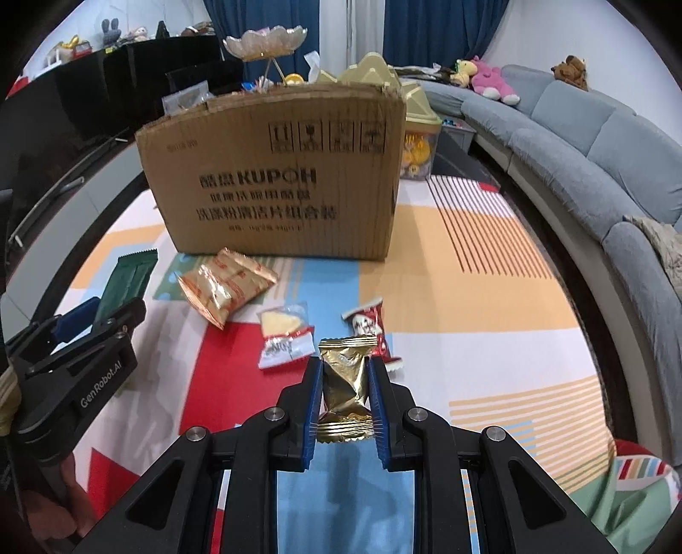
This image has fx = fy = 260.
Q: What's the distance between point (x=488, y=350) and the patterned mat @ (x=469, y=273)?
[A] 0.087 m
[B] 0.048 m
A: A
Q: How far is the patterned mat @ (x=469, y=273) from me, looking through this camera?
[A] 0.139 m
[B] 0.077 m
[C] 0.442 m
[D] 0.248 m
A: D
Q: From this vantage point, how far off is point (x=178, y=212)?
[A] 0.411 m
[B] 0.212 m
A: B
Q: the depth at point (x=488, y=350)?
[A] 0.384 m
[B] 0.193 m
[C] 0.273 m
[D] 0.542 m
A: B
